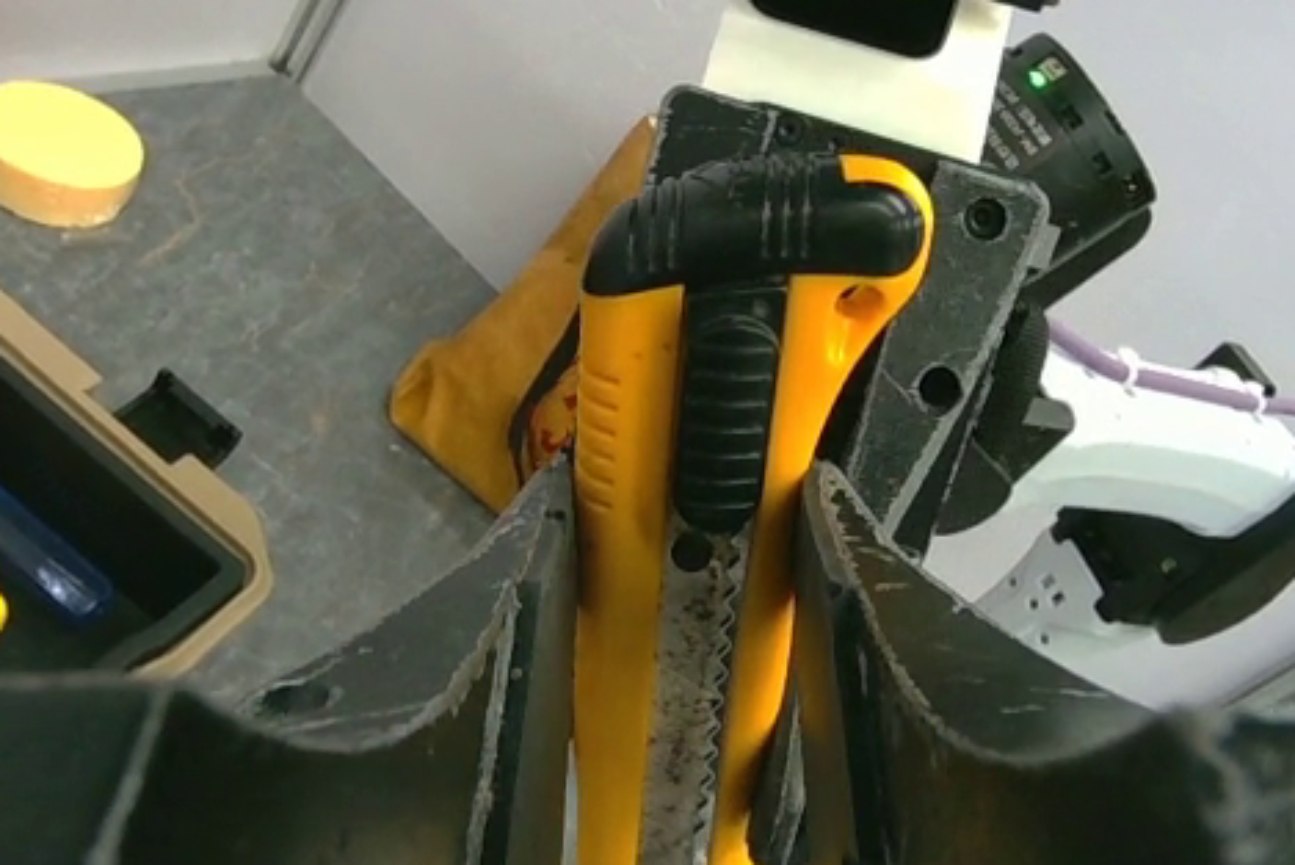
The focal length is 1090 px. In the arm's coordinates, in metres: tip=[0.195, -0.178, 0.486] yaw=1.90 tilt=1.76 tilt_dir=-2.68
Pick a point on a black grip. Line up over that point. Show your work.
Black grip: pixel (730, 415)
Spot straight below the gripper: (689, 483)
Error right in the image ≈ -0.009 m (measured parallel to the ground, though from here the point appears right of the landing spot)
Error up in the image ≈ -0.015 m (measured parallel to the ground, though from here the point appears above the landing spot)
Image right, in the arm's axes = (cos(yaw), sin(yaw)) = (cos(1.90), sin(1.90)) = (-0.323, 0.946)
Image up, in the arm's axes = (-sin(yaw), cos(yaw)) = (-0.946, -0.323)
Move = error right · image right + error up · image up = -0.009 · (-0.323, 0.946) + (-0.015) · (-0.946, -0.323) = (0.017, -0.004) m
Target = tip + move = (0.195, -0.178) + (0.017, -0.004) = (0.212, -0.182) m
Distance to move = √(0.017² + (-0.004)²) = 0.017 m
Lined up before moving (within 0.02 m)? 0.017 < 0.02, so yes
